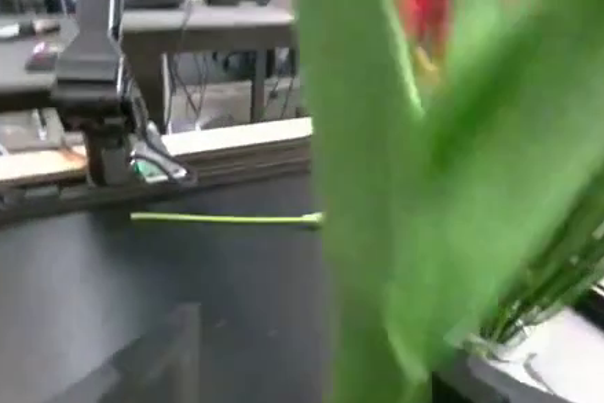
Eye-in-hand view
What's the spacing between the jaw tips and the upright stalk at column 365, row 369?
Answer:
Approximately 3.9 centimetres.
